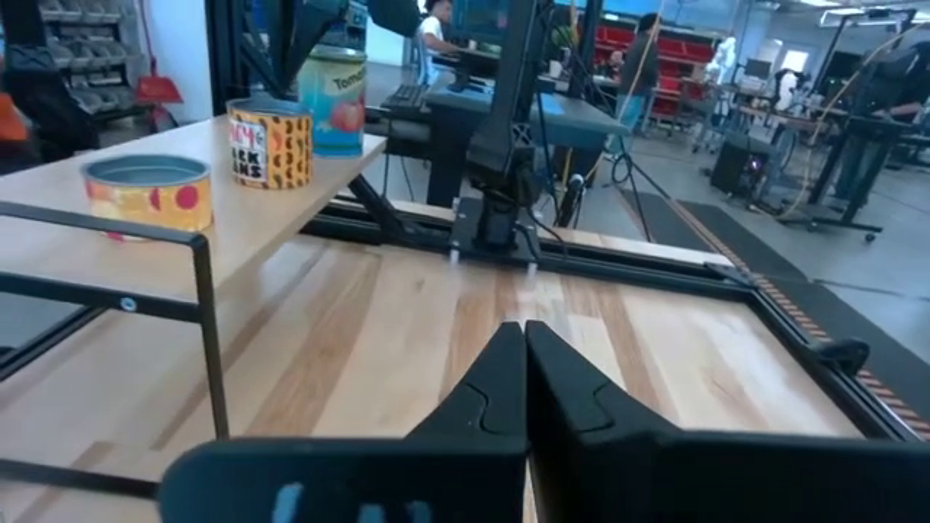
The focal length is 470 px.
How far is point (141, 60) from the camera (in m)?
3.44
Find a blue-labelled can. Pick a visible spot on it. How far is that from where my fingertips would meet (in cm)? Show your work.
Where the fingertips would meet: at (519, 346), depth ≈ 10.9 cm
Blue-labelled can: at (330, 79), depth ≈ 43.6 cm
Forward = object depth − fingertip depth = 43.6 − 10.9 = 32.7 cm
Right of the fingertips ≈ -14.4 cm
Down from the fingertips ≈ -19.3 cm
Straight-line distance = √(forward² + right² + down²) = √(32.7² + (-14.4)² + (-19.3)²) = 40.6 cm
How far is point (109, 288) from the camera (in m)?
0.23
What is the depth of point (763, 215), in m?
4.08
